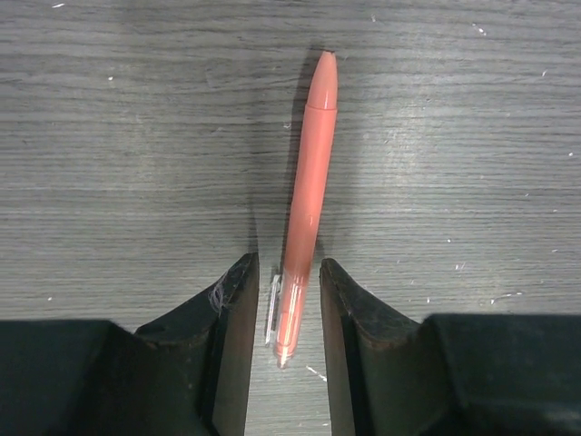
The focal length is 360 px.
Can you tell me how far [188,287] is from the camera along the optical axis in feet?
0.520

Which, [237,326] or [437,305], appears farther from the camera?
[437,305]

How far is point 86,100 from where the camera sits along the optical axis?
115 mm

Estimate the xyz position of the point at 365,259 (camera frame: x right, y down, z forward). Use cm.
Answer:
(3.3, 1.8, 15.8)

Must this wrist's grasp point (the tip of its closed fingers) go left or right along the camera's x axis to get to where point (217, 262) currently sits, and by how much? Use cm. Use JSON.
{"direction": "left", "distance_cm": 2.9}

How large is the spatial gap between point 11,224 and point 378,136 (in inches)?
5.65

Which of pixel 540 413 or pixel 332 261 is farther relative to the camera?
pixel 332 261

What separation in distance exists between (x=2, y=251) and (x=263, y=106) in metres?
0.120

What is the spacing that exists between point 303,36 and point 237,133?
3.8cm

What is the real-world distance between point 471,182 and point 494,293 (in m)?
0.069

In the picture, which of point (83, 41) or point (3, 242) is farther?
point (3, 242)

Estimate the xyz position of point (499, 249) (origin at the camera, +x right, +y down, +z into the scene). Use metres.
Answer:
(0.095, 0.014, 0.161)

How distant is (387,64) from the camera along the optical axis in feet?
0.381

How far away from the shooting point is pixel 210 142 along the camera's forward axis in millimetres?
125

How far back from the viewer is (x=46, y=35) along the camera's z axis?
0.343 feet

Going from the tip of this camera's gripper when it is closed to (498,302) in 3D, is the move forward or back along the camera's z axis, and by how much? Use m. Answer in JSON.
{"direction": "forward", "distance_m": 0.030}

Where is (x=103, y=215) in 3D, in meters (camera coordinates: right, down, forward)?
(-0.073, -0.001, 0.137)

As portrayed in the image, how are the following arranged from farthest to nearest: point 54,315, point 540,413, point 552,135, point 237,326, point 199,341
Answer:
point 54,315
point 552,135
point 237,326
point 199,341
point 540,413

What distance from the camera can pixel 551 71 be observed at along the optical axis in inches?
4.78

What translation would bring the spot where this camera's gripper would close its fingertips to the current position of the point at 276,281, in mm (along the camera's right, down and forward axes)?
(-4, 11, 11)

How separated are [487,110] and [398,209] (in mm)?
48

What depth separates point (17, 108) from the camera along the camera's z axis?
0.375 feet

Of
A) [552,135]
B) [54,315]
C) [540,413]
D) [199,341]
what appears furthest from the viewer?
[54,315]

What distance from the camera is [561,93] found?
12.6 cm

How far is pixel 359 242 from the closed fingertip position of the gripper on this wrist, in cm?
3.2

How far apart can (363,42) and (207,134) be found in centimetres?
6.0

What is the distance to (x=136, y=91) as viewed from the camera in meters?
0.115
